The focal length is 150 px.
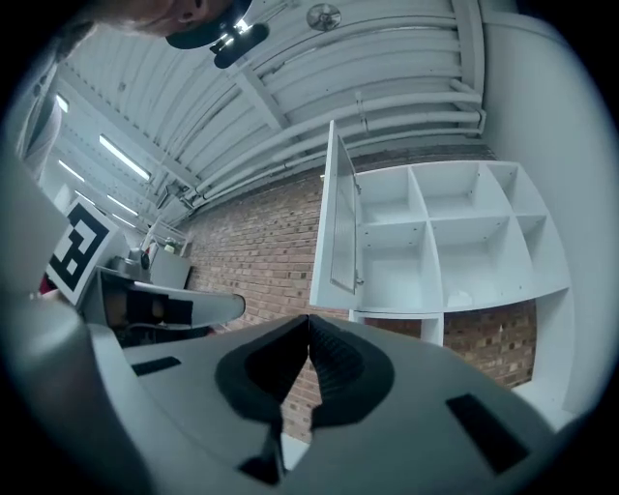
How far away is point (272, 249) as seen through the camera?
1136 mm

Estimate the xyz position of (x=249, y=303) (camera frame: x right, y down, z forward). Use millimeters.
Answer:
(-450, 444, 1015)

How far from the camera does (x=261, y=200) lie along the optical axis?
153.2 cm

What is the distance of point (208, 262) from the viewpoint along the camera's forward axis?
4.980 ft

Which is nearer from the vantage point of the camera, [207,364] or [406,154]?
[207,364]

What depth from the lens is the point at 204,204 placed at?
251.0cm

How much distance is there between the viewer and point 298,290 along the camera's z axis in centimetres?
89.2

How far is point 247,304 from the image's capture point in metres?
1.020

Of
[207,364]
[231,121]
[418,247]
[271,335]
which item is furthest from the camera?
[231,121]

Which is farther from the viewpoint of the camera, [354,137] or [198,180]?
[198,180]

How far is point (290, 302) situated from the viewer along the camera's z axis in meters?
0.879

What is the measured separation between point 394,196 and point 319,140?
788 millimetres

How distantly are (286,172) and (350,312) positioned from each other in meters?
1.555

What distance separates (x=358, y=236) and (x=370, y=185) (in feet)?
1.157

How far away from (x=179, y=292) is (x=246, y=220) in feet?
5.041

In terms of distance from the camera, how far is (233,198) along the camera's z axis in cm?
191.9

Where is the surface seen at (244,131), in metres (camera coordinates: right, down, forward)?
(-0.743, -1.310, 1.354)
